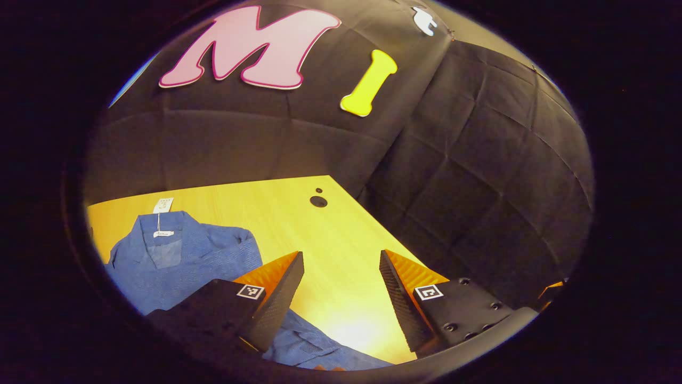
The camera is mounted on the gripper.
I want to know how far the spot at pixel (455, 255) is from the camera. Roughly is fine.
around 25 inches
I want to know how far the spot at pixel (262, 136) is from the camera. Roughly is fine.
around 15 inches
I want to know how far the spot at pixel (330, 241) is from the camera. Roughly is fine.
around 15 inches
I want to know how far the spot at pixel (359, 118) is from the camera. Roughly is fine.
around 20 inches
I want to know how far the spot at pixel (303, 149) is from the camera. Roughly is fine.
around 20 inches
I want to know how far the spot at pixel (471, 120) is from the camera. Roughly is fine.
around 19 inches
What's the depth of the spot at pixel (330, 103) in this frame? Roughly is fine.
around 16 inches
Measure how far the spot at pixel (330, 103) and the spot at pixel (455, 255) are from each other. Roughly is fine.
around 34 inches
